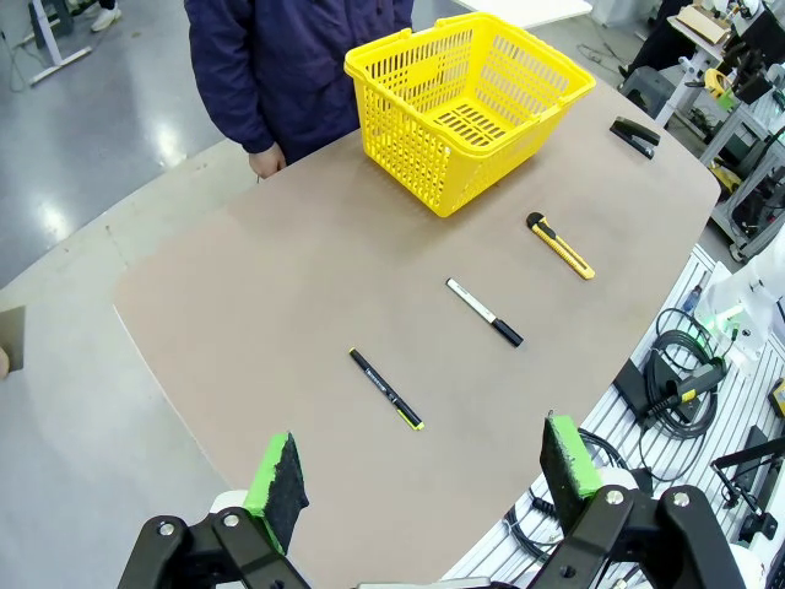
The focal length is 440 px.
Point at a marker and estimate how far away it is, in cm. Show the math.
Position in the image: (499, 325)
Opposite edges: (448, 279), (520, 344)
Apparent size = √((520 − 448)² + (344 − 279)²) = 97 px
Physical size ≈ 13.8 cm
Depth = focal length × physical size / apparent size = 440 × 13.8 / 97 = 62.6 cm
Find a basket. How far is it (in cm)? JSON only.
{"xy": [461, 98], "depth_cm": 81.5}
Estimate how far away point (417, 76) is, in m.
0.685
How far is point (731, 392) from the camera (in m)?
0.771
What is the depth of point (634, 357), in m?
0.776
